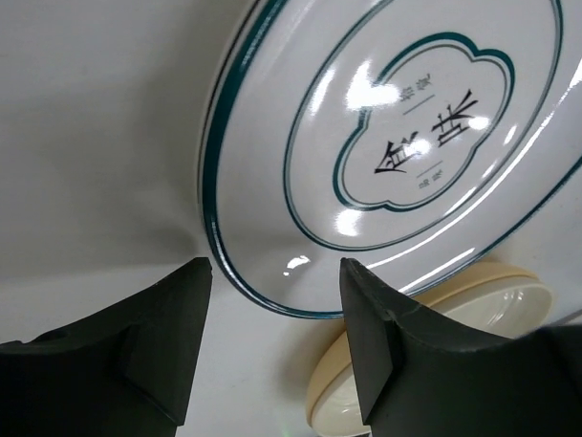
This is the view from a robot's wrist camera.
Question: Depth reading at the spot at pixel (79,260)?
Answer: About 125 mm.

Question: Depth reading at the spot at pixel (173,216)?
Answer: About 129 mm.

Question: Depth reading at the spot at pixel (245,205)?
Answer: About 120 mm.

